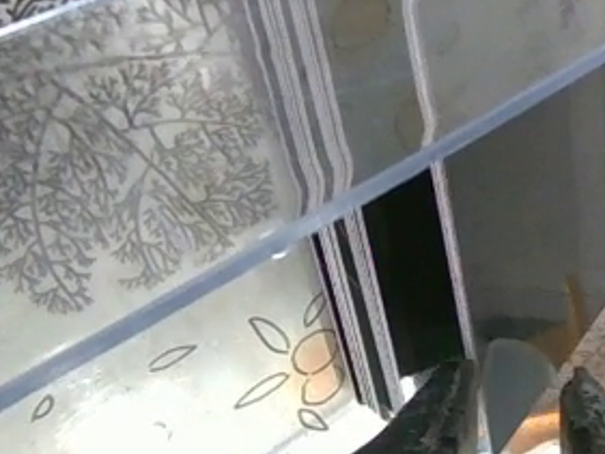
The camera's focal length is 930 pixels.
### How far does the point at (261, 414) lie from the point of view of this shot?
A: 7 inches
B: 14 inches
A

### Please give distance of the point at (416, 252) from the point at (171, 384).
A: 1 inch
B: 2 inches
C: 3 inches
B

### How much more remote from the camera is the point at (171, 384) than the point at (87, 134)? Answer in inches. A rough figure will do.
1 inch

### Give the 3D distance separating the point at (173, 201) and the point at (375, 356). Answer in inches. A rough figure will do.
2 inches

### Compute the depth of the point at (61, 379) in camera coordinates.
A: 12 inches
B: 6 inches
B

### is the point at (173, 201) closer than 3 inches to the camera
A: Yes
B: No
B

